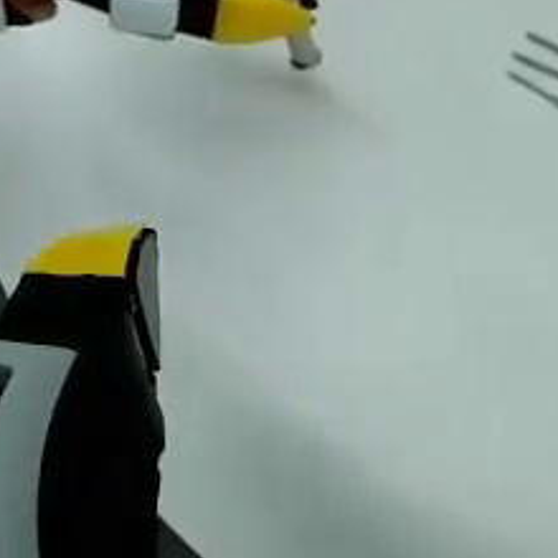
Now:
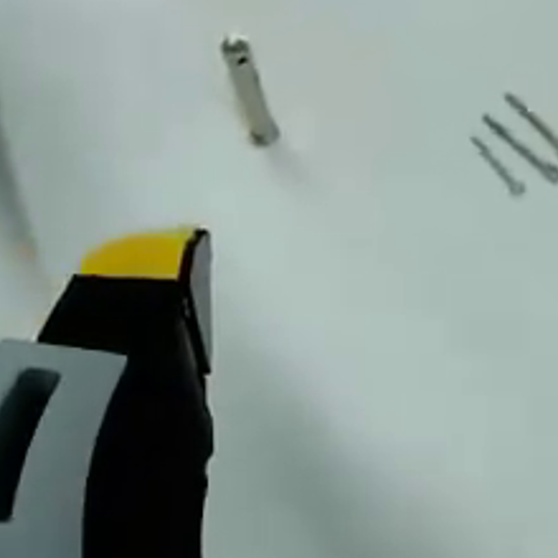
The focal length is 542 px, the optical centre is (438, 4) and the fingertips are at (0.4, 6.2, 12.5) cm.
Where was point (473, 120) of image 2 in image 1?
[504, 58]
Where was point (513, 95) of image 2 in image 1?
[534, 33]
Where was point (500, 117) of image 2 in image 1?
[528, 52]
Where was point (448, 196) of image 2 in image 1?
[499, 120]
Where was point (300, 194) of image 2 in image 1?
[361, 137]
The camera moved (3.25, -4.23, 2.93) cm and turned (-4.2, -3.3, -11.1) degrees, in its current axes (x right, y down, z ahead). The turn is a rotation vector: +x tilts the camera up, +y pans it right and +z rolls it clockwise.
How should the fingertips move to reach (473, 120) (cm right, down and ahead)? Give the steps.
In image 1: (504, 58)
Lens distortion: small
Without the rotation = (504, 58) rotated by (4.2, 3.3, 11.1) degrees = (527, 33)
Shift in y = 33 - 120 = -87 px
Pixels from centre = 33 - 4 = 29 px
Depth = (focal length * move down - pixels from centre * move ahead) / shift = (542 * (-4.23) - 29 * 2.93) / (-87) = (-2292.66 - 84.97) / (-87) = -2377.63 / (-87) = 27.3 cm
Right of the camera = (x - centre x) * depth / focal length = (473 - 438) * 27.3 / 542 = 1.8 cm
Down from the camera = (y - centre y) * depth / focal length = (120 - 4) * 27.3 / 542 = 5.8 cm
From the fingertips = (right, down, depth) - fingertips = (1.8, 5.8, 27.3) - (0.4, 6.2, 12.5) = (1.4, -0.4, 14.8) cm
Would closing now pinch that exact spot? no
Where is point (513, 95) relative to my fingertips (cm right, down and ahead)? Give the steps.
In image 1: (534, 33)
Lens distortion: small
Without the rotation = (534, 33) rotated by (4.2, 3.3, 11.1) degrees = (562, 15)
Shift in y = 15 - 95 = -80 px
Pixels from centre = 15 - 4 = 11 px
Depth = (focal length * move down - pixels from centre * move ahead) / shift = (542 * (-4.23) - 11 * 2.93) / (-80) = (-2292.66 - 32.23) / (-80) = -2324.89 / (-80) = 29.1 cm
Right of the camera ≈ 4.1 cm
Down from the camera ≈ 5.0 cm
From the fingertips = (right, down, depth) - fingertips = (4.1, 5.0, 29.1) - (0.4, 6.2, 12.5) = (3.7, -1.2, 16.6) cm
Would closing now pinch that exact spot? no
